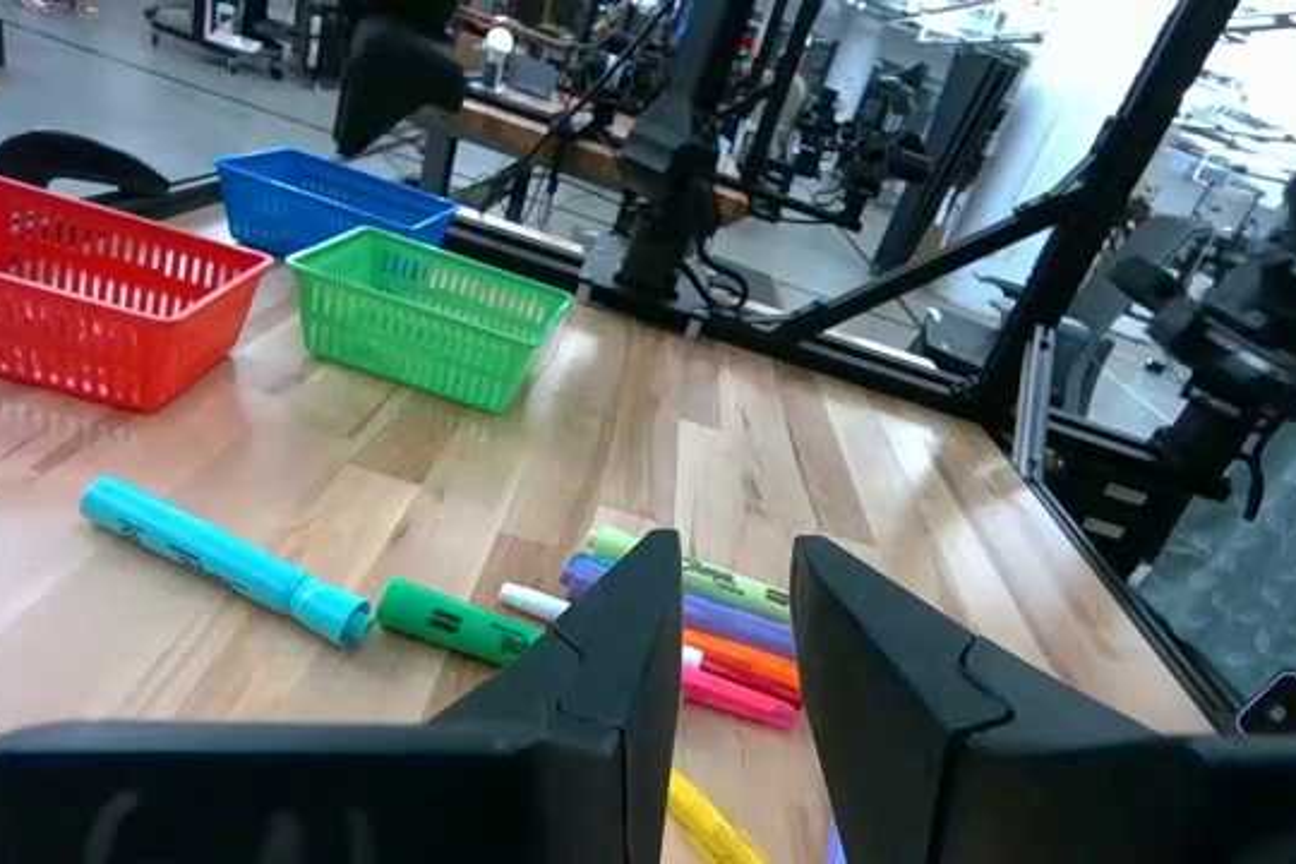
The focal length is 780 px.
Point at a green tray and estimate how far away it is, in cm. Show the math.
Pixel: (421, 315)
Edges: (295, 276), (538, 354)
Span in pixels = √((538 - 295)² + (354 - 276)²) = 255 px
Actual span ≈ 14.5 cm
Depth = focal length · actual span / span in pixels = 780 · 14.5 / 255 = 44.4 cm
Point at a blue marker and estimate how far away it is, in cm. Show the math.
Pixel: (133, 514)
Edges: (88, 490), (369, 631)
Span in pixels = √((369 - 88)² + (631 - 490)²) = 314 px
Actual span ≈ 12.5 cm
Depth = focal length · actual span / span in pixels = 780 · 12.5 / 314 = 31.1 cm
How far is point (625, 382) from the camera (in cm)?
60.2
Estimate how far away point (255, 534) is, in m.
0.33
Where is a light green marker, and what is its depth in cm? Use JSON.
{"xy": [714, 584], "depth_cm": 37.2}
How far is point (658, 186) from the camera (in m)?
0.68
